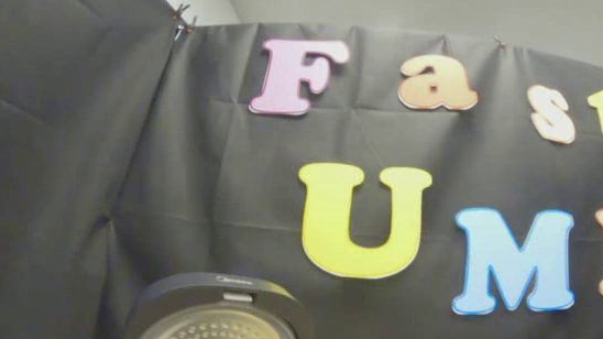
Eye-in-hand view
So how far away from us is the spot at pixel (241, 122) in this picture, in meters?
1.147 meters, roughly.
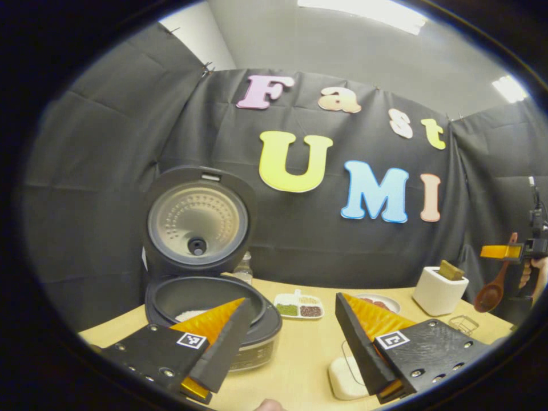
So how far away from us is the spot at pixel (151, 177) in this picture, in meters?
0.791 meters, roughly.
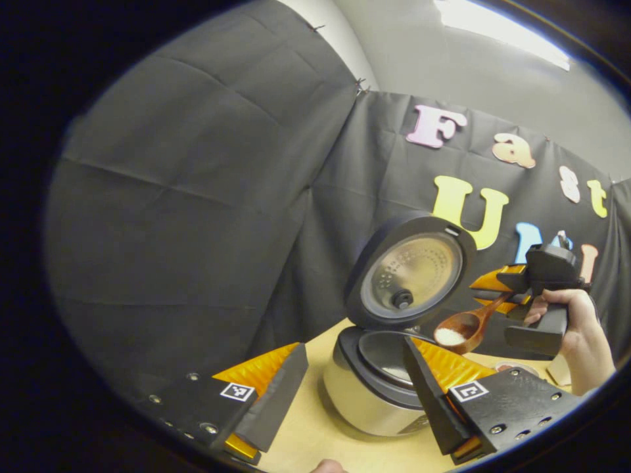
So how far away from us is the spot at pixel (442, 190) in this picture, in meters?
0.828 meters, roughly.
